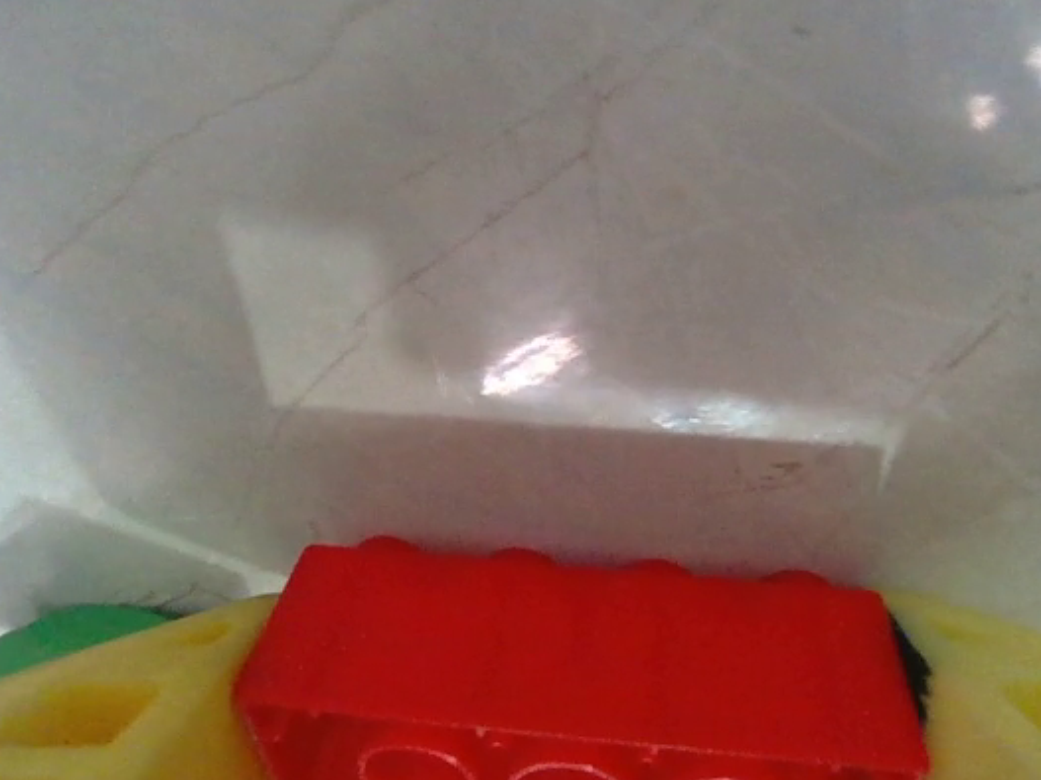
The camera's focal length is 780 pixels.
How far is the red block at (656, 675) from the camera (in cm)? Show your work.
True size ≈ 6.4 cm
Edge pixels: (241, 675), (901, 675)
Size in pixels = 901 − 241 = 660 px
Depth = focal length × true size ÷ size in pixels = 780 × 6.4 ÷ 660 = 7.6 cm
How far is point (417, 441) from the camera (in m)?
0.082
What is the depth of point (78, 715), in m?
0.072
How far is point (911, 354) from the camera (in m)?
0.069
